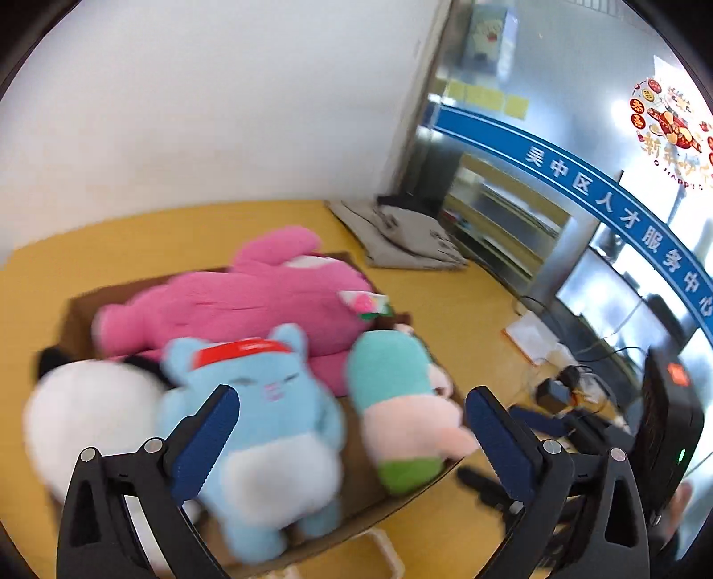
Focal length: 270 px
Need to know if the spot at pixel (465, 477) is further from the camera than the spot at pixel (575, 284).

No.

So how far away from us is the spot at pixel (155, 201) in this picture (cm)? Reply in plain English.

The camera is 55.0 cm from the spot at pixel (155, 201).

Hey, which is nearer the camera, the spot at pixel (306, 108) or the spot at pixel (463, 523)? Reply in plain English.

The spot at pixel (463, 523), I think.

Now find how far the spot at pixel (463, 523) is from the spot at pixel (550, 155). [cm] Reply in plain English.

The distance is about 79.8 cm.

